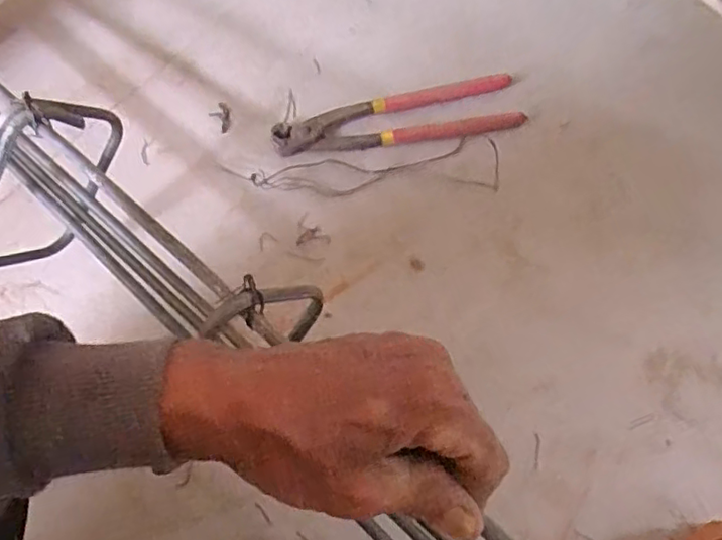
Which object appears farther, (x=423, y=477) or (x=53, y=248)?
(x=53, y=248)

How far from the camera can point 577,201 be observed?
1.788 feet

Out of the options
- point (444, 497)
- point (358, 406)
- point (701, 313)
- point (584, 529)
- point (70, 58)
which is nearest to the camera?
point (358, 406)

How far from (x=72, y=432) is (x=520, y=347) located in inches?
14.16

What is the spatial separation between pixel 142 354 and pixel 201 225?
0.287 m

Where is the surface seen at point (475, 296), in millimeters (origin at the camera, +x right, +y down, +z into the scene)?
(95, 22, 519)

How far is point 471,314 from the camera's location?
51.4 cm

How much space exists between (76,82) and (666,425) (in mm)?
593

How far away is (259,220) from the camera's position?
52.3 centimetres

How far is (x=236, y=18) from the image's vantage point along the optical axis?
0.625 metres

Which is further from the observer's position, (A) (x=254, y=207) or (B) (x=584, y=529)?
(A) (x=254, y=207)

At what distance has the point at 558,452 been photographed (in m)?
0.470

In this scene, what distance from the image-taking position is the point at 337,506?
234 millimetres

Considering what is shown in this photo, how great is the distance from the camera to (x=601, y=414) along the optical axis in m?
0.482

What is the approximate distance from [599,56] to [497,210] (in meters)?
0.214

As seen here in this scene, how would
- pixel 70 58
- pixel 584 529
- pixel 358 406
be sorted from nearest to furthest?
1. pixel 358 406
2. pixel 584 529
3. pixel 70 58

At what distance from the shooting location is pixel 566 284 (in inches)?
20.63

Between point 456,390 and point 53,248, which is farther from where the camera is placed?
point 53,248

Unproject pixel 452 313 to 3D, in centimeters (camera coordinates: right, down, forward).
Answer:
(7.5, 3.6, 51.2)

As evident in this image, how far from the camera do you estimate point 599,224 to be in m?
0.541

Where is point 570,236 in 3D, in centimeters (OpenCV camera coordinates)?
(18.0, -2.9, 53.7)

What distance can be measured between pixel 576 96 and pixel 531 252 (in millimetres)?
172

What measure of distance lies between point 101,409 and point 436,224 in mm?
349
